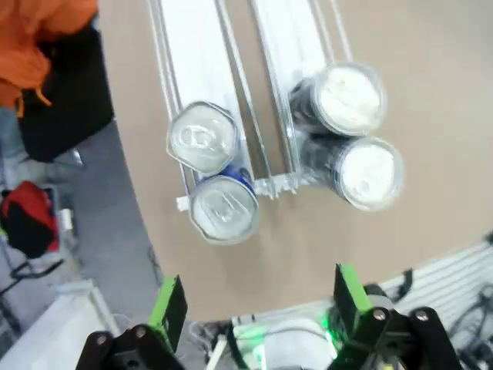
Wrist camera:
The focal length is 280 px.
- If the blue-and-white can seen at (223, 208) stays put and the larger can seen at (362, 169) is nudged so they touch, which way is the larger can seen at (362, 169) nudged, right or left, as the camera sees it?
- Left.
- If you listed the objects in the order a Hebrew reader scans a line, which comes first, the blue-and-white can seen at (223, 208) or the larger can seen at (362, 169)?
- The larger can.
